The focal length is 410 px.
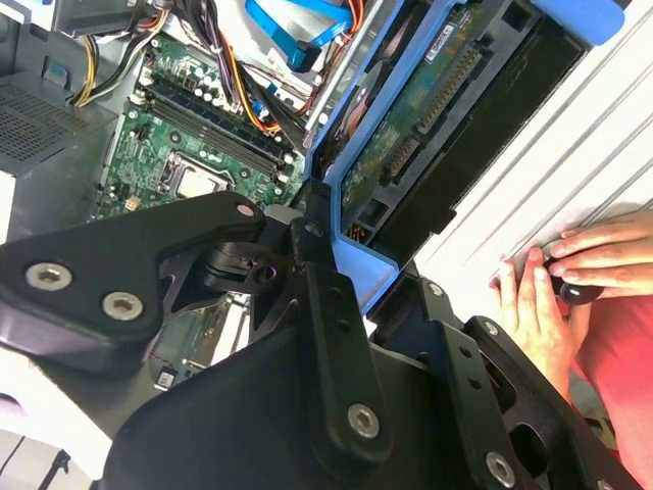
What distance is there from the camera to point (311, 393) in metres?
0.071

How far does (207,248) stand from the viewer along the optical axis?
0.101 meters

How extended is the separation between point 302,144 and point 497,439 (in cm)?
28.6

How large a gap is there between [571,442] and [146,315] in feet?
0.311

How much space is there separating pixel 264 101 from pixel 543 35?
27.1 centimetres

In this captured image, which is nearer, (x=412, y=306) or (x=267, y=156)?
(x=412, y=306)

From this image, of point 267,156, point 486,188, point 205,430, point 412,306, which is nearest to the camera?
point 205,430

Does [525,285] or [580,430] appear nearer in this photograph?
[580,430]

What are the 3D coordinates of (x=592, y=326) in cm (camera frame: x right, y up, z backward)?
(38.7, -12.2, -57.9)

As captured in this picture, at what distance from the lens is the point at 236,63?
31.9 cm

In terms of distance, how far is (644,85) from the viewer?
14.77 inches

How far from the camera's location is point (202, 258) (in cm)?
10.6

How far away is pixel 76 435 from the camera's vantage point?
64 millimetres

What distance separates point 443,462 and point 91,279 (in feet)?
0.238

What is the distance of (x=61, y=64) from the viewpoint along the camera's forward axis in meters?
0.379

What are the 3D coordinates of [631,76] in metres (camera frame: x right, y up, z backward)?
(0.285, 0.155, -0.372)

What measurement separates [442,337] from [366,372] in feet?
0.107

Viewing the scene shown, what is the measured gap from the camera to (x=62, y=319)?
0.203 ft

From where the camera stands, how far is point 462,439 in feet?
0.243

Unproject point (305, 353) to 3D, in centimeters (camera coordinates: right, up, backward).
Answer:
(-0.4, -2.2, -7.9)

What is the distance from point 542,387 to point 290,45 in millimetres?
186

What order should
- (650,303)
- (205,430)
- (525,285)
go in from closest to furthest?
(205,430) → (525,285) → (650,303)

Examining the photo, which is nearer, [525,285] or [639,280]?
[639,280]
